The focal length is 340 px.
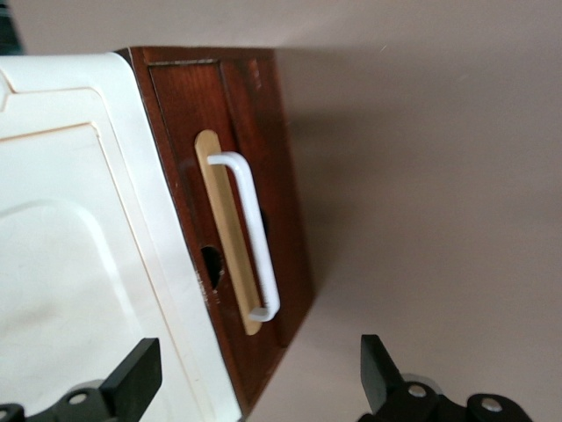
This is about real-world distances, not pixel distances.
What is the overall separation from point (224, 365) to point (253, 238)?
0.123 m

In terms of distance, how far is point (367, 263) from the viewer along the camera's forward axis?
1.490ft

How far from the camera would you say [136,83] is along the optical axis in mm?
225

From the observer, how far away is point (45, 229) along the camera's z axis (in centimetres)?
17.7

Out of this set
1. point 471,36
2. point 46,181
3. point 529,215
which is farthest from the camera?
point 529,215

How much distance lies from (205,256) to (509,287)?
34.3 cm

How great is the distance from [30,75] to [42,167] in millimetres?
45

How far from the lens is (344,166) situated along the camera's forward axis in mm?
411

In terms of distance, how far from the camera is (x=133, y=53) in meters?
0.219

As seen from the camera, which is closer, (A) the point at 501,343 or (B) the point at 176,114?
(B) the point at 176,114

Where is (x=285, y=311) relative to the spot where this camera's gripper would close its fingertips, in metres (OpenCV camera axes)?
(0.015, 0.065, 0.257)

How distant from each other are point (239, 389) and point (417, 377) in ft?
0.976

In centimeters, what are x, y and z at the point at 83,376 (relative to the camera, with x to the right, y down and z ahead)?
(-11.7, 9.4, 19.8)

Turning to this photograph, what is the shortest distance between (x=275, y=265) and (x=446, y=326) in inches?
9.66

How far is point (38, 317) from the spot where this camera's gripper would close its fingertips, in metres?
0.116

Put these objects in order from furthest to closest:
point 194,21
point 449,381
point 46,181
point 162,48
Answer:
point 449,381
point 194,21
point 162,48
point 46,181

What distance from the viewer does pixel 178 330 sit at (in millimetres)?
264

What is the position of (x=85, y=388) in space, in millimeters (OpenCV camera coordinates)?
(-62, 54, 106)

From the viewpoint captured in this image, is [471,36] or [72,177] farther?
[471,36]

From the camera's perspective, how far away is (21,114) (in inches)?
6.49

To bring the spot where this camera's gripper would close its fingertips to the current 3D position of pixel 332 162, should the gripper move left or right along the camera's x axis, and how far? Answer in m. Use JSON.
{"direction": "right", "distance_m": 0.071}

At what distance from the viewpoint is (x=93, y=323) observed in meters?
0.203

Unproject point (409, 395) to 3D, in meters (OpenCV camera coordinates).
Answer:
(0.037, 0.053, 0.100)

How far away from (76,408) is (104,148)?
0.504ft

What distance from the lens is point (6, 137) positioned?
0.160 m

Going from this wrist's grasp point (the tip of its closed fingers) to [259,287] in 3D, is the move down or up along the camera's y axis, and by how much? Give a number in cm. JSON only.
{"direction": "down", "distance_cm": 2.2}
